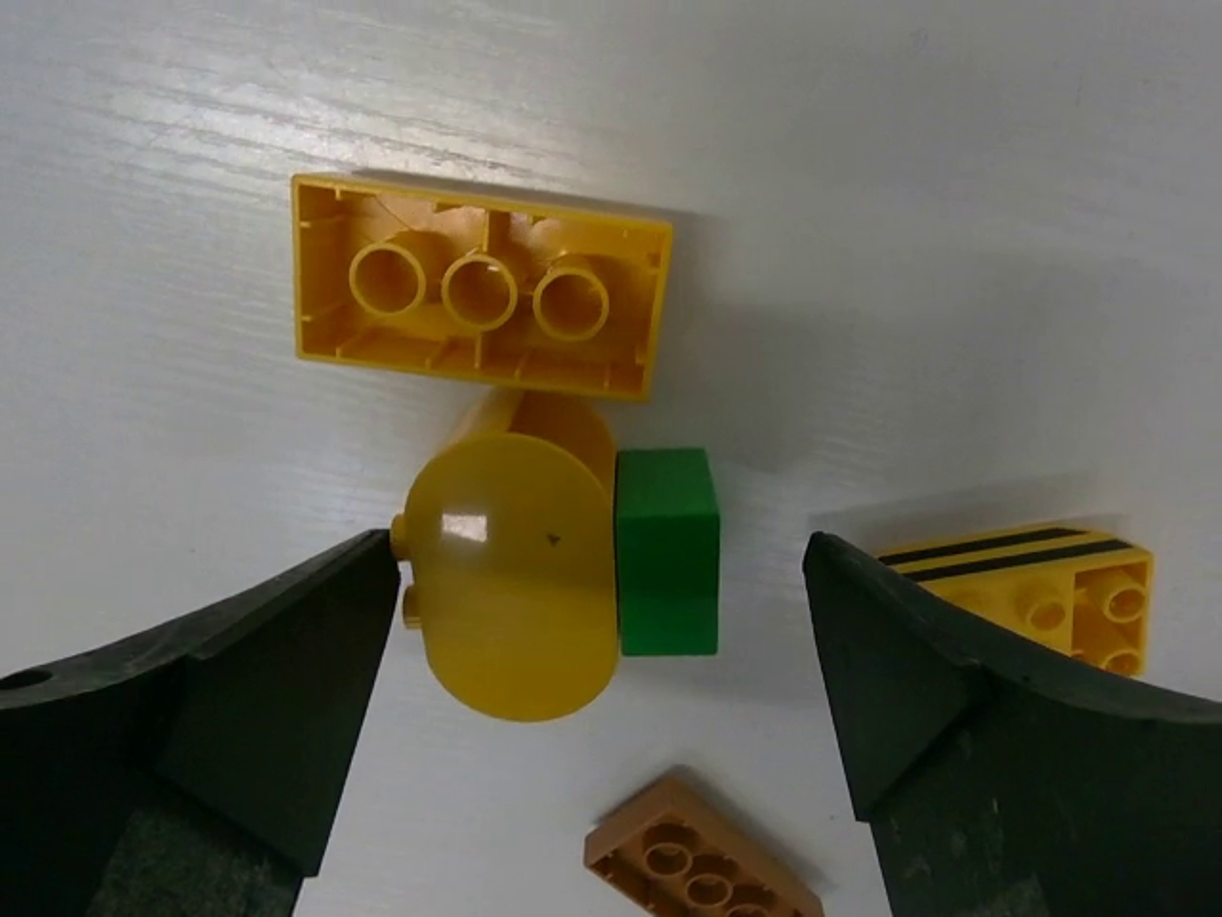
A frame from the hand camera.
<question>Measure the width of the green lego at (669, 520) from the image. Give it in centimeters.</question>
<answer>Approximately 1.9 cm</answer>
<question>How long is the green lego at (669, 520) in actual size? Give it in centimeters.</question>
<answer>Approximately 4.2 cm</answer>
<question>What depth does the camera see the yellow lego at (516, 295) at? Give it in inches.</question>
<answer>Approximately 5.0 in</answer>
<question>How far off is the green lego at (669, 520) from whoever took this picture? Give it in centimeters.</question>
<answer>Approximately 13.3 cm</answer>
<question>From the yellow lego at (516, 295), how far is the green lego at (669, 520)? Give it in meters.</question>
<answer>Approximately 0.047 m</answer>
